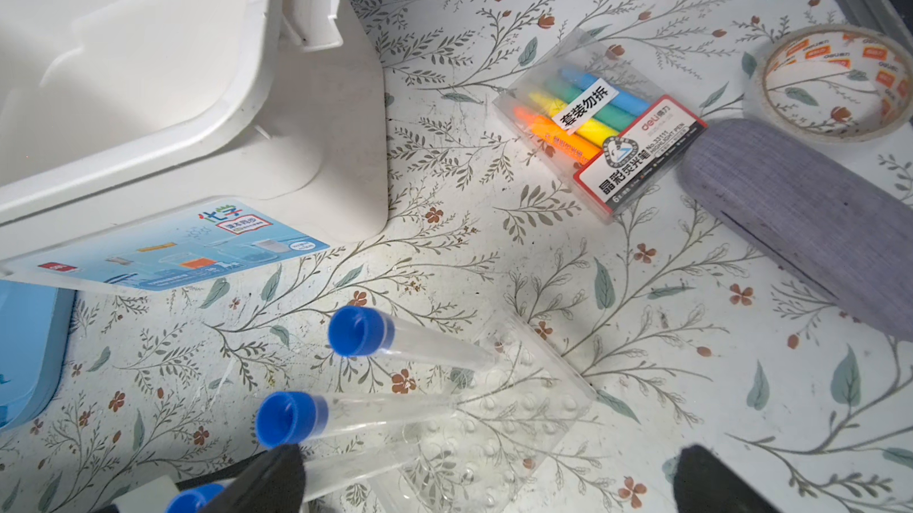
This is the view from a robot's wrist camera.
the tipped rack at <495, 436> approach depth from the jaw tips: 4.5 inches
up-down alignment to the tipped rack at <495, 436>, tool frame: down by 5.2 inches
